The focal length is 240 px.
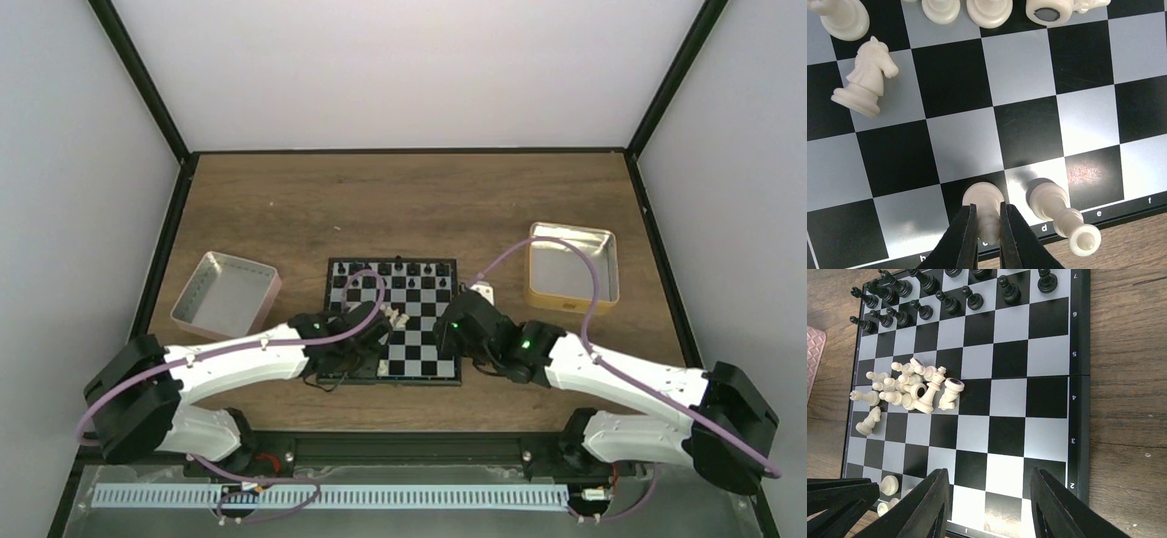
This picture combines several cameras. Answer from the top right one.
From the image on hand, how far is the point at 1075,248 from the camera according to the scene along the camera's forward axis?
0.276 ft

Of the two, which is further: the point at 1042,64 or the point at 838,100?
the point at 1042,64

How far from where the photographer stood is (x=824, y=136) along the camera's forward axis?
104mm

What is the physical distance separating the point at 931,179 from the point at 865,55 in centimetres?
6.1

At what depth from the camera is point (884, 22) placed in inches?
3.96

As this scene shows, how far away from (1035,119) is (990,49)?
39 millimetres

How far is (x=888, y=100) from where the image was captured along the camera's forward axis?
10.5 cm

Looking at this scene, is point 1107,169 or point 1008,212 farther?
point 1107,169

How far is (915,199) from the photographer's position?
0.11 meters

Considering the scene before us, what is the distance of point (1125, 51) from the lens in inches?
4.62

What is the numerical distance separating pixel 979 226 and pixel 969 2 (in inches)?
3.64

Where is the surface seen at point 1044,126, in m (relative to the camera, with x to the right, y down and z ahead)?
(0.028, -0.004, 0.116)

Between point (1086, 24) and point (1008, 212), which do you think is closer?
point (1008, 212)

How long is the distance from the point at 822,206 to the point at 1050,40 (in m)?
0.13

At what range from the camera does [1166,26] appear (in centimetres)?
11.9

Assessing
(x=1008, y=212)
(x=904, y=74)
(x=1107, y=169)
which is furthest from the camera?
(x=1107, y=169)

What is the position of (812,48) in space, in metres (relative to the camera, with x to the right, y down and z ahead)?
(-0.073, -0.036, 0.098)

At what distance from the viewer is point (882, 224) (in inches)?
4.42

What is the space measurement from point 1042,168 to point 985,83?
0.166 feet

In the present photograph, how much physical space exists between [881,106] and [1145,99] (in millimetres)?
132

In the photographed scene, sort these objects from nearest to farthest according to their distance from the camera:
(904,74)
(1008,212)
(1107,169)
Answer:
(1008,212)
(904,74)
(1107,169)

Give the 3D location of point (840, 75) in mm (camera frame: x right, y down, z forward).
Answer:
(-63, -26, 101)

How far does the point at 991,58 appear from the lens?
0.356 feet
